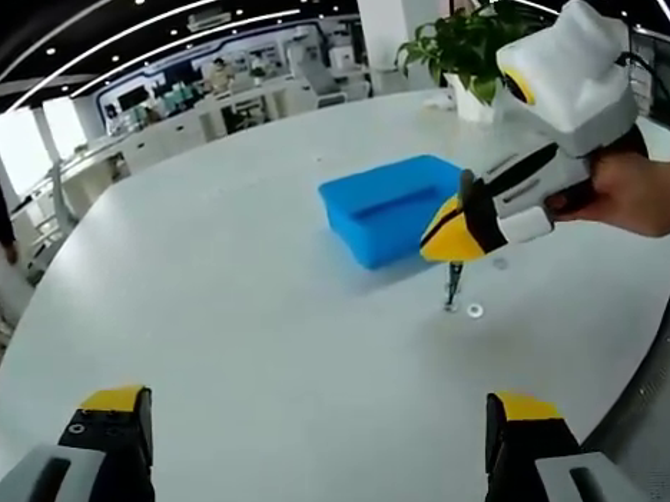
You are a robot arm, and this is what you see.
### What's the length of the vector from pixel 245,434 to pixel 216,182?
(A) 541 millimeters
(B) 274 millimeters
(A) 541 millimeters

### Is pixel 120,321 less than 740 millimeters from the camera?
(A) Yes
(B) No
(A) Yes

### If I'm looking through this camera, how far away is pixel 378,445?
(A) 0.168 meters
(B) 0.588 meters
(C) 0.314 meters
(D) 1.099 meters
(A) 0.168 meters

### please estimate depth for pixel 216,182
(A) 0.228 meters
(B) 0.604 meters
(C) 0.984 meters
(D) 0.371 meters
(B) 0.604 meters

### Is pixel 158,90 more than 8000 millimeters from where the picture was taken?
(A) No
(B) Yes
(A) No

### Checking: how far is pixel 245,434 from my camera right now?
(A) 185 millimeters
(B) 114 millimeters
(A) 185 millimeters

